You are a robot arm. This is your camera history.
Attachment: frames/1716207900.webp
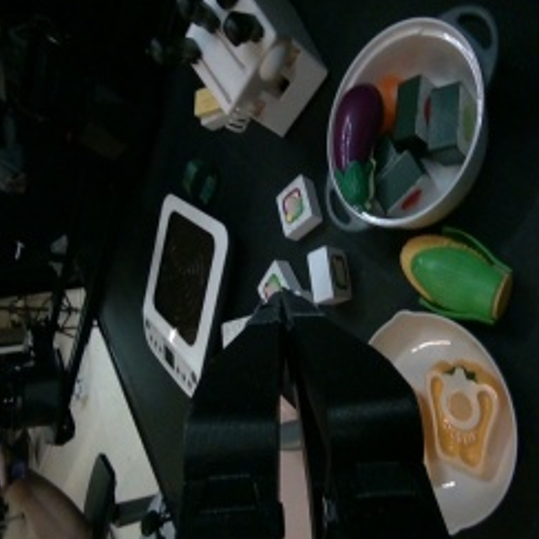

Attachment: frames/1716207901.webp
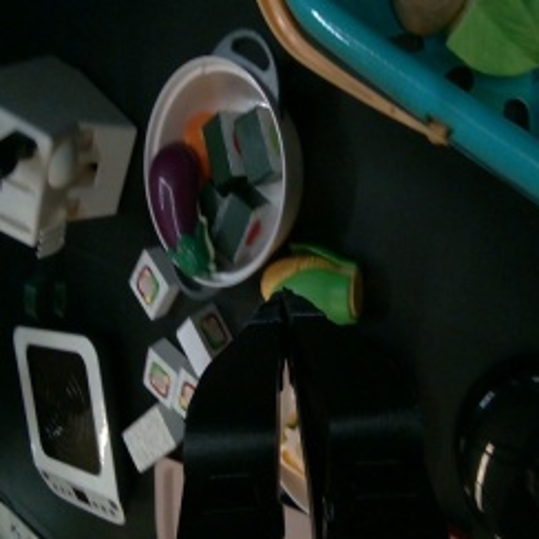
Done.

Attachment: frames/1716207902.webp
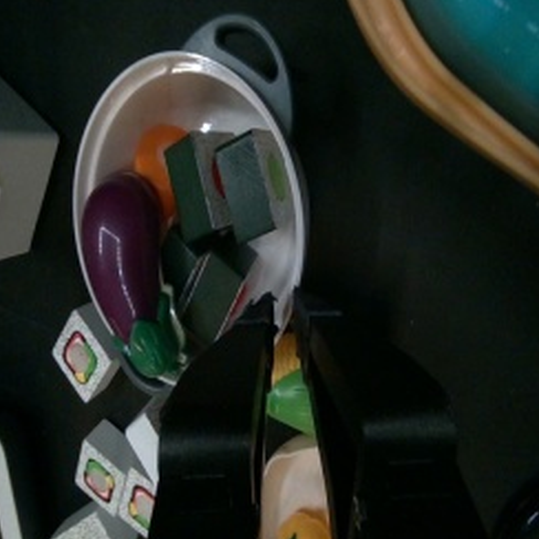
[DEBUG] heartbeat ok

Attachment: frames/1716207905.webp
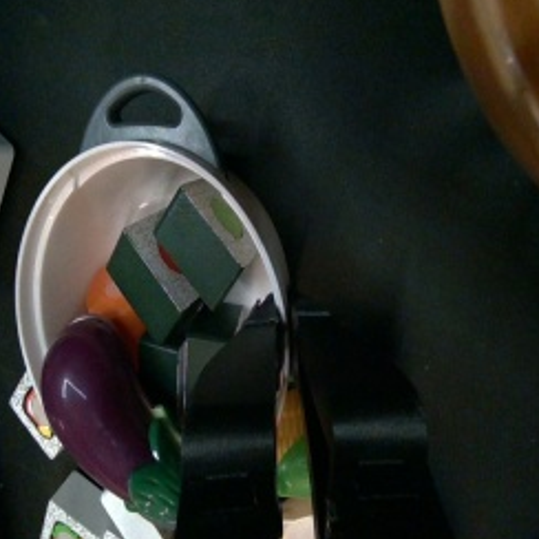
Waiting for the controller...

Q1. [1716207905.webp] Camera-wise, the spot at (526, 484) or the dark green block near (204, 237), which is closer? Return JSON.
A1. {"answer": "dark green block near (204, 237)"}

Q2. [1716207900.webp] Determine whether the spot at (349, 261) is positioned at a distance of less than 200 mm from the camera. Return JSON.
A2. {"answer": false}

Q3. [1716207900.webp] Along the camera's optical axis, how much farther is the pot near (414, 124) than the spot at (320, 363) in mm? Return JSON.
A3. {"answer_mm": 164}

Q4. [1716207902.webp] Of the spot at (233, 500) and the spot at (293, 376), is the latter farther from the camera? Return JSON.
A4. {"answer": true}

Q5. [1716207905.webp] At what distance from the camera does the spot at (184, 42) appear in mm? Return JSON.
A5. {"answer_mm": 151}

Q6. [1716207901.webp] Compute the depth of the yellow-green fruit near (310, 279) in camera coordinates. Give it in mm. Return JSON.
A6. {"answer_mm": 228}

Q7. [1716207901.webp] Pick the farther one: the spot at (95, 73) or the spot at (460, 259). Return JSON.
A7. {"answer": "spot at (95, 73)"}

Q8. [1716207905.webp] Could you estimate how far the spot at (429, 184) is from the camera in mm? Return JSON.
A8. {"answer_mm": 142}

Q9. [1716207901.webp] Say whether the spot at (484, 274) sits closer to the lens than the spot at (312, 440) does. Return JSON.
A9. {"answer": false}

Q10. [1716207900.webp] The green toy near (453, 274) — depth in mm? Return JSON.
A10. {"answer_mm": 235}

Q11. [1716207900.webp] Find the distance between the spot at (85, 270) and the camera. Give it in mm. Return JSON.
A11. {"answer_mm": 740}

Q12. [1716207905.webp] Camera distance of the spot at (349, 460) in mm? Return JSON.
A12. {"answer_mm": 72}

